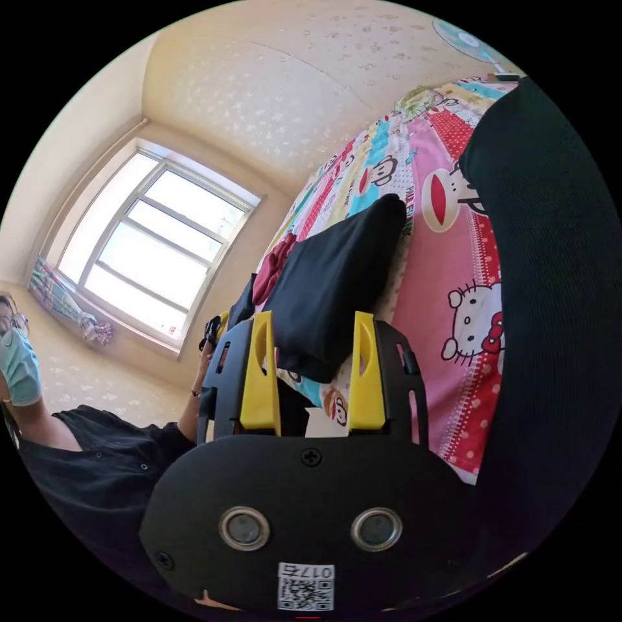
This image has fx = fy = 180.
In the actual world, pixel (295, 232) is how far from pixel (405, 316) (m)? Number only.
0.858
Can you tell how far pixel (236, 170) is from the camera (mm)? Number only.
1557
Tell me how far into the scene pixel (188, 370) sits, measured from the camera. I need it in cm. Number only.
145.8
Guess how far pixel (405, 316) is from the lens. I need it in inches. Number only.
8.5
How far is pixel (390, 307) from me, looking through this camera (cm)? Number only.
24.4
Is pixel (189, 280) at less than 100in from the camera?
Yes.
